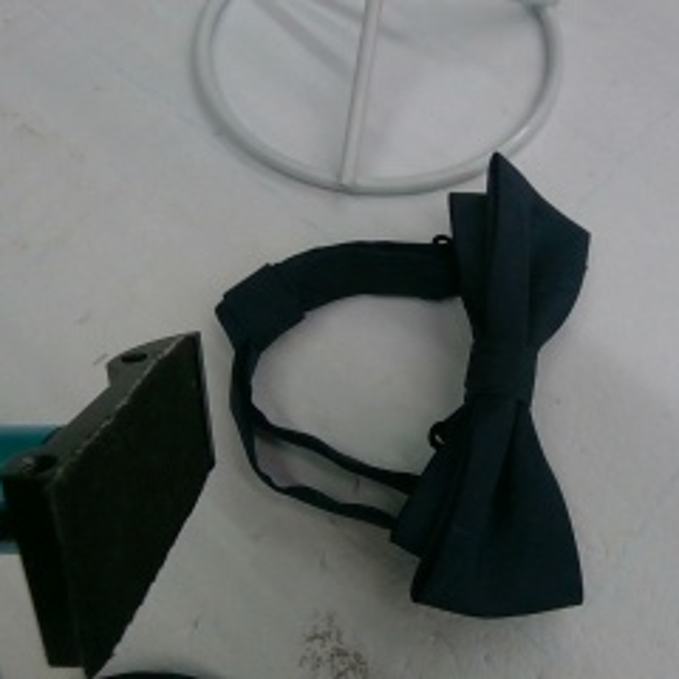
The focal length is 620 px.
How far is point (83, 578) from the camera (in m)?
0.065
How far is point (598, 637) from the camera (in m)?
0.158
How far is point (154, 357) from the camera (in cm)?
8.6
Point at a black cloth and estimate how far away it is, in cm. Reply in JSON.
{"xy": [482, 524], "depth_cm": 14.6}
